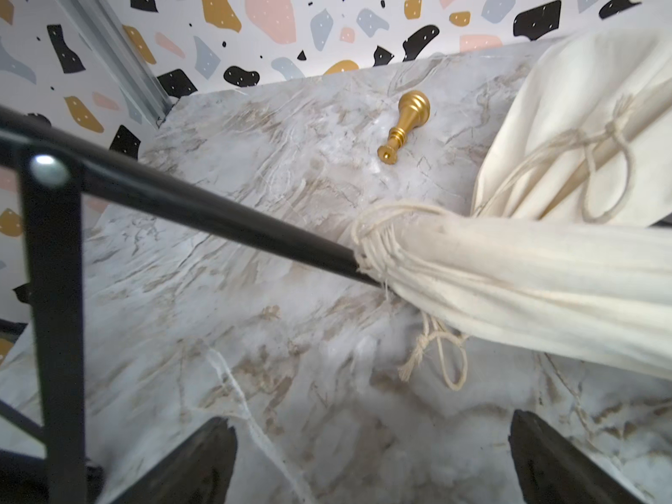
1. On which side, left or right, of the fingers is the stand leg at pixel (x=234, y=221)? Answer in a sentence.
With the gripper as reference, the stand leg at pixel (x=234, y=221) sits to the left.
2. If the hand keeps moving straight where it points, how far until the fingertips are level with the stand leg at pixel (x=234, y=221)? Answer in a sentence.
Along where the gripper points, the separation between its tips and the stand leg at pixel (x=234, y=221) is 2.7 centimeters.
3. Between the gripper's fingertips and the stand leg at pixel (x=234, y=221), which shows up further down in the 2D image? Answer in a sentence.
In the 2D image, the gripper's fingertips appear further down.
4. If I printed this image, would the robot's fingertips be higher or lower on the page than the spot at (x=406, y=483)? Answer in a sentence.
The robot's fingertips are higher in the image.
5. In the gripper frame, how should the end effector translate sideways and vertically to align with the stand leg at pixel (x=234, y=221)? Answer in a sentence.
The in-plane displacement from the gripper axis to the stand leg at pixel (x=234, y=221) amounts to 4.5 centimeters to the left and 5.8 centimeters up.
